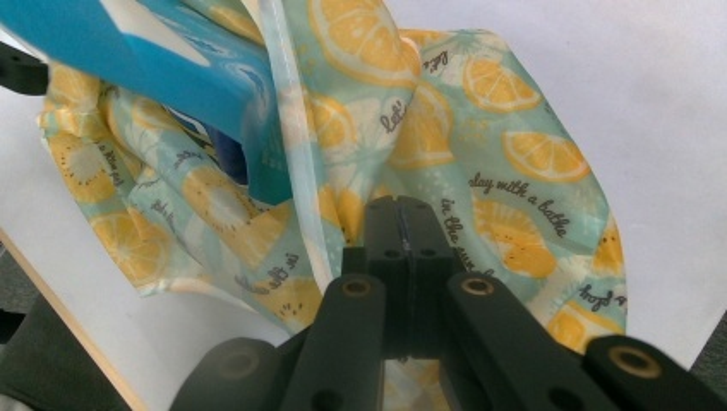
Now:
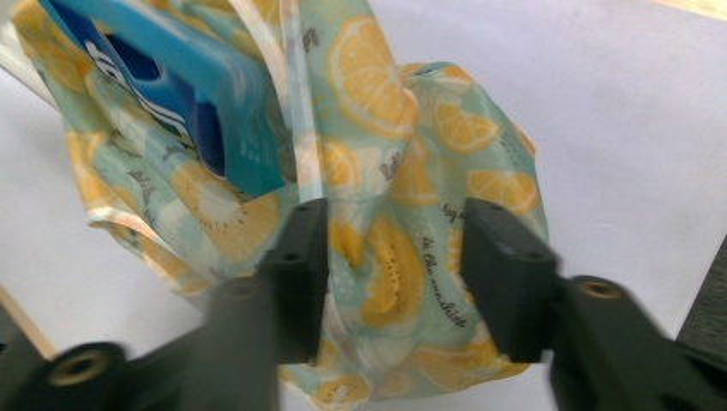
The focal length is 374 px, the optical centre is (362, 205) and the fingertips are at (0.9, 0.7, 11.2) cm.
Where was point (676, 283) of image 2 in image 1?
[708, 290]
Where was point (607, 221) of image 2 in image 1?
[639, 221]
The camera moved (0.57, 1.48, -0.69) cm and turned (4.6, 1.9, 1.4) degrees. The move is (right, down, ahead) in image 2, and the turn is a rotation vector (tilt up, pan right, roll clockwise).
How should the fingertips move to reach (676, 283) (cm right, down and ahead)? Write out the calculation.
Match in image 1: (708, 290)
Lens distortion: small
Without the rotation = (708, 290) rotated by (-4.6, -1.9, -1.4) degrees = (695, 311)
Parallax in y = 311 - 283 = 28 px
Pixels from centre = 311 - 205 = 106 px
Depth = (focal length * move down - pixels from centre * move ahead) / parallax = (374 * 1.48 - 106 * (-0.69)) / 28 = (553.52 - (-73.14)) / 28 = 626.66 / 28 = 22.4 cm
Right of the camera ≈ 19.0 cm
Down from the camera ≈ 4.8 cm
From the fingertips = (right, down, depth) - fingertips = (19.0, 4.8, 22.4) - (0.9, 0.7, 11.2) = (18.1, 4.1, 11.2) cm
Between the fingers? no
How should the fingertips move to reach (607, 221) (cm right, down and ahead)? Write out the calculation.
Match in image 1: (639, 221)
Lens distortion: small
Without the rotation = (639, 221) rotated by (-4.6, -1.9, -1.4) degrees = (622, 244)
Parallax in y = 244 - 221 = 23 px
Pixels from centre = 244 - 205 = 39 px
Depth = (focal length * move down - pixels from centre * move ahead) / parallax = (374 * 1.48 - 39 * (-0.69)) / 23 = (553.52 - (-26.91)) / 23 = 580.43 / 23 = 25.2 cm
Right of the camera = (x - centre x) * depth / focal length = (607 - 362) * 25.2 / 374 = 16.5 cm
Down from the camera = (y - centre y) * depth / focal length = (221 - 205) * 25.2 / 374 = 1.1 cm
From the fingertips = (right, down, depth) - fingertips = (16.5, 1.1, 25.2) - (0.9, 0.7, 11.2) = (15.6, 0.4, 14.0) cm
Between the fingers? no
